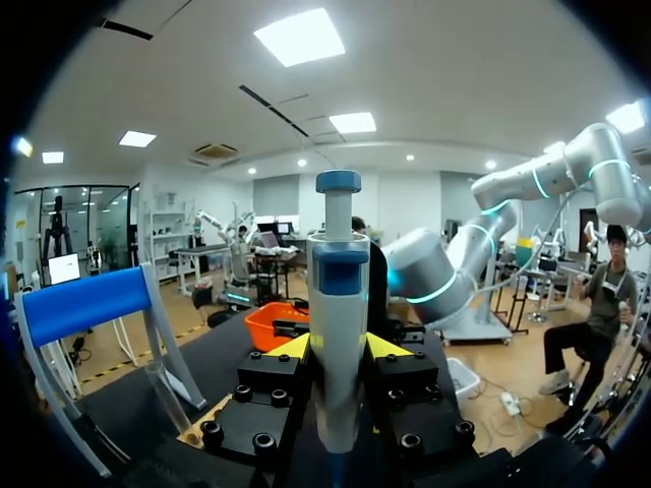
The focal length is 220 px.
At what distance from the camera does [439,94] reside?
1725 millimetres

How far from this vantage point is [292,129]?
9.636 ft

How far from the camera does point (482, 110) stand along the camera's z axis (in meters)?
1.780

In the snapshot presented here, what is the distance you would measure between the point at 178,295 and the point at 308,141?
350.7cm

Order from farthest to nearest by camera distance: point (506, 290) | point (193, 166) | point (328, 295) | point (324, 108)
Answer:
point (193, 166) > point (506, 290) > point (324, 108) > point (328, 295)

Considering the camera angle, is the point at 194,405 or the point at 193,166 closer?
the point at 194,405

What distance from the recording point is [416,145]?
3253mm

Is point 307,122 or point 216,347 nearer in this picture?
point 216,347

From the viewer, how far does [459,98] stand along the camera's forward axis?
1.699m

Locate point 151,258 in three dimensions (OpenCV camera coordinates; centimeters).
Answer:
(-365.7, 8.0, 311.2)

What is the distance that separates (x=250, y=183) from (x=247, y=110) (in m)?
4.307

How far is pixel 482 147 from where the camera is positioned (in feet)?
9.416

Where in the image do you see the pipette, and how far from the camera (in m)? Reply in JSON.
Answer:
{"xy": [338, 294], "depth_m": 0.079}

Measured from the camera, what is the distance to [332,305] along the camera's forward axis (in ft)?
0.262

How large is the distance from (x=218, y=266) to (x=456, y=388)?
5580 millimetres

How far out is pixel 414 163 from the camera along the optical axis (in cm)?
428.6

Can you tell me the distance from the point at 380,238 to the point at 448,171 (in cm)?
244.5

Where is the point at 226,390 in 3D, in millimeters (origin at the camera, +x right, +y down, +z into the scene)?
(-224, 279, 335)
